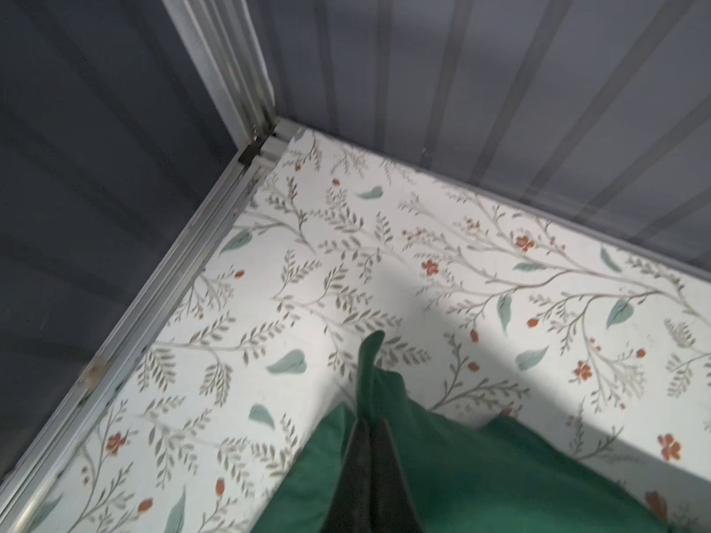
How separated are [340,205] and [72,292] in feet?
0.775

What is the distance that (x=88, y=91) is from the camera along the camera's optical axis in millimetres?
223

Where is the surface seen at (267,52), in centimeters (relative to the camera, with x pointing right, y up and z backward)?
(-8.7, 20.1, -30.4)

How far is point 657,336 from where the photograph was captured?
236 millimetres

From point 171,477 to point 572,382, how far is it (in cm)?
30.5

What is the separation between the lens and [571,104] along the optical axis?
8.54 inches

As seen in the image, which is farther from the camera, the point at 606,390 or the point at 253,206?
the point at 253,206

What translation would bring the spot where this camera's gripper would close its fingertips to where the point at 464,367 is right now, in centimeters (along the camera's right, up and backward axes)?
(8.4, -2.4, -14.1)

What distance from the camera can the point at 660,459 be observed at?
0.674ft

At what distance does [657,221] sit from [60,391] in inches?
22.11

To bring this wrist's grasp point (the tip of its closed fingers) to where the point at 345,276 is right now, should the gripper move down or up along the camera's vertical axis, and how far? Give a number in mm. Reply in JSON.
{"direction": "up", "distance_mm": 43}

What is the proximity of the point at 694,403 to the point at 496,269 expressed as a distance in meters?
0.171

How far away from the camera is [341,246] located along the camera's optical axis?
27.8cm

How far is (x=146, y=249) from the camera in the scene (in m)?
0.312

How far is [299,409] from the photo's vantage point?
0.229 metres

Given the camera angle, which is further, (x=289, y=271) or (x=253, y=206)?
(x=253, y=206)

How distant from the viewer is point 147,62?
0.252 metres

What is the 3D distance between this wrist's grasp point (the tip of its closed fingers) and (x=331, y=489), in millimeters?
147

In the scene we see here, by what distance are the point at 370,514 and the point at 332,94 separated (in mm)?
331

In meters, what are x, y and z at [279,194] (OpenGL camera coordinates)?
(-0.075, 0.067, -0.301)

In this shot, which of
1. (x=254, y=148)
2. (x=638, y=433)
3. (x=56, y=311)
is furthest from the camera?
(x=254, y=148)

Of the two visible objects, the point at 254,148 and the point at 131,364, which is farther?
the point at 254,148

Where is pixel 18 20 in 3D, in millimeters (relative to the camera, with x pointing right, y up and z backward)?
(-192, 132, -180)

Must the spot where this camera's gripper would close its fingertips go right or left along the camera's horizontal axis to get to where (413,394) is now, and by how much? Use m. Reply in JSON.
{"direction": "right", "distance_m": 0.042}

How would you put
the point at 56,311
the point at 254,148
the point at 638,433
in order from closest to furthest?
the point at 638,433 < the point at 56,311 < the point at 254,148

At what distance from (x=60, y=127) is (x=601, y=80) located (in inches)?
14.64

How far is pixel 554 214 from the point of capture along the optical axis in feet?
1.014
